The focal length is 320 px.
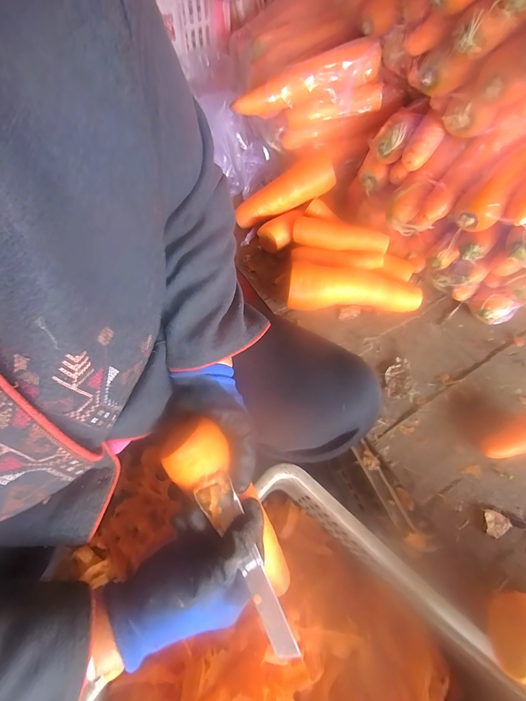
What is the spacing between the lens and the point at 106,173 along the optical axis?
154 millimetres

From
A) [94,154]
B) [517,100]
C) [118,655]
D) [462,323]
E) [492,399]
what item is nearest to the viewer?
[94,154]

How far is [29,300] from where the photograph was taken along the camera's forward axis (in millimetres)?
149

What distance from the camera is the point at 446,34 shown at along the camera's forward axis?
38.3cm

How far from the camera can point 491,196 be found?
412 millimetres

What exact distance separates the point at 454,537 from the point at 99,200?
50.4 centimetres

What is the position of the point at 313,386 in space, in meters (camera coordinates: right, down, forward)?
(0.062, 0.045, 0.401)

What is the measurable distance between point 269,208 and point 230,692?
0.684 m

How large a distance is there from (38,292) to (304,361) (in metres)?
0.308

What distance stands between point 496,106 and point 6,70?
51.8 centimetres

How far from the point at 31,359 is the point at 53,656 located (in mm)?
221

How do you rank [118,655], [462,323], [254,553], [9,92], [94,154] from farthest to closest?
[462,323]
[254,553]
[118,655]
[94,154]
[9,92]

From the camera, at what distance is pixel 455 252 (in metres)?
0.490

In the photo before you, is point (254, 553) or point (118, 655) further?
point (254, 553)

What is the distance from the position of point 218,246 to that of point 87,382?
19.4cm

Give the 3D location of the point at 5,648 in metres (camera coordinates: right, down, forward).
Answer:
(-0.175, 0.202, 0.218)

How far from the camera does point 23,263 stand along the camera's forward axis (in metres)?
0.138

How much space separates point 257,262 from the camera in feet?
1.951

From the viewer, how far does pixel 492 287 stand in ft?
1.604

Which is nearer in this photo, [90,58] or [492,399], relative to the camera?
[90,58]

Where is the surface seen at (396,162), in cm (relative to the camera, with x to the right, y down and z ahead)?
(20.2, -28.4, 48.6)

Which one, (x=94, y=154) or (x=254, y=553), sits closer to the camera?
(x=94, y=154)

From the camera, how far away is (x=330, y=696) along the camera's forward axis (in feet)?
1.345
